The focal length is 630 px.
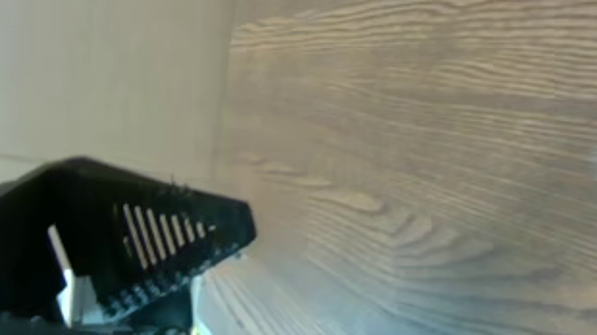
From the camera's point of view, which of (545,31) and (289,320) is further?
(289,320)

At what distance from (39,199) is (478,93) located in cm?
29.0

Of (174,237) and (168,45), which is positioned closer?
(174,237)

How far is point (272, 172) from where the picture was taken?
72.4 cm

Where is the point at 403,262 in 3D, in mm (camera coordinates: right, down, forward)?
(80, 73, 471)

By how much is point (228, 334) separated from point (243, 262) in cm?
10.6

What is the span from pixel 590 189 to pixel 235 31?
2.125 feet

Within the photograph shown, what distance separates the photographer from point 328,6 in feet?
2.079

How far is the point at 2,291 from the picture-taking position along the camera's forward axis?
0.205 meters

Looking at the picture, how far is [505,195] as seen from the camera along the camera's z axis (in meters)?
0.382

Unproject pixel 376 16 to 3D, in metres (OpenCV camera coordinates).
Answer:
(0.067, -0.129, 0.548)

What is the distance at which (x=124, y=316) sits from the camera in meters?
0.245

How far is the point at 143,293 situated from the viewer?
9.51 inches

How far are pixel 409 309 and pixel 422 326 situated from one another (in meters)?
0.020

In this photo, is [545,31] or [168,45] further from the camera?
[168,45]

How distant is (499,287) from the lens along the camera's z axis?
14.79 inches

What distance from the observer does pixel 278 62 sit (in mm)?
738

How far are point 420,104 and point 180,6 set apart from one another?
1.728 feet

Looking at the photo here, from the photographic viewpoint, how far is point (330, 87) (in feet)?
2.004

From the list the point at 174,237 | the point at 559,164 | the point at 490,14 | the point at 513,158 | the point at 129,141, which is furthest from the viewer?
the point at 129,141

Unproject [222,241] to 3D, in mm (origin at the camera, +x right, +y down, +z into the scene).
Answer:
(-29, 28, 235)

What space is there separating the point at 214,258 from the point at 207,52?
2.360 feet

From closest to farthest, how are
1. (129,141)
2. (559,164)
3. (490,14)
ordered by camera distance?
(559,164)
(490,14)
(129,141)
